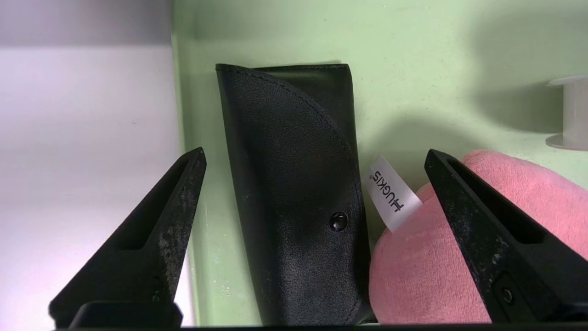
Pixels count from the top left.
Prompt: Which would the camera see as farther away: the point at (282, 258) or the point at (515, 290)?
Response: point at (282, 258)

Prompt: Which would the camera see as farther away: the point at (321, 76) or the point at (416, 296)?
Response: point at (321, 76)

Prompt: Which would the camera see as farther away: the point at (127, 231) or the point at (370, 180)?
Response: point at (370, 180)

Prompt: From where this photo was taken, how far away is the point at (217, 193) in mm?
Response: 184

Prompt: Could you work out the distance between the point at (321, 76) and the point at (416, 296) in mm?
Response: 117

